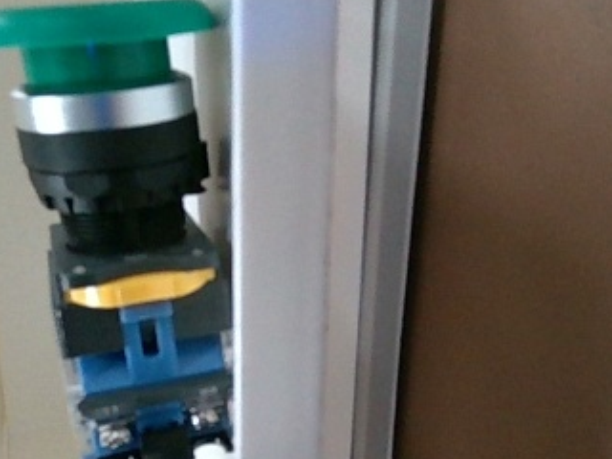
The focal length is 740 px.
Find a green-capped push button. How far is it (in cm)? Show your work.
Location: (85, 46)
Edge pixels: (89, 5), (95, 91)
Size in the image = sqrt((95 - 89)^2 + (91 - 5)^2) = 86 px
Real size ≈ 1.2 cm
Distance = focal length * real size / size in the image = 740 * 1.2 / 86 = 10.3 cm
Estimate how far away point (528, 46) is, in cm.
17.9
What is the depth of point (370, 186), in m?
0.238
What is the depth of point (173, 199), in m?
0.121
